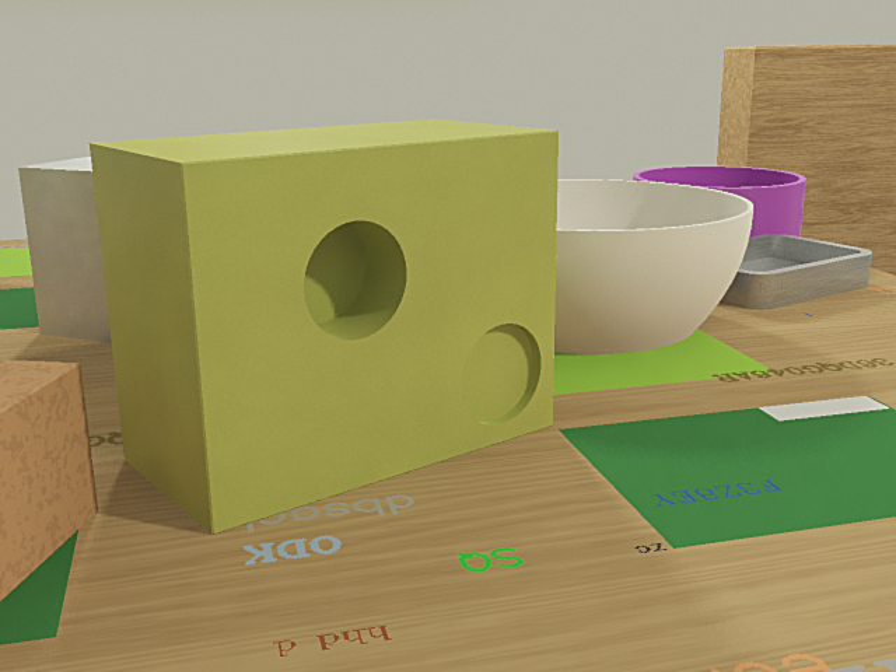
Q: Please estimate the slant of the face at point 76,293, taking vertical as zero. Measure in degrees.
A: roughly 0 deg
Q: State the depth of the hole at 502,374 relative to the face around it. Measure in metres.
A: roughly 0.004 m
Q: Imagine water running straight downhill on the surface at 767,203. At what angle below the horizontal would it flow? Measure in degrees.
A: roughly 90 deg
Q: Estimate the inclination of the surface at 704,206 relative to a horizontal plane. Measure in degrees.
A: roughly 85 deg
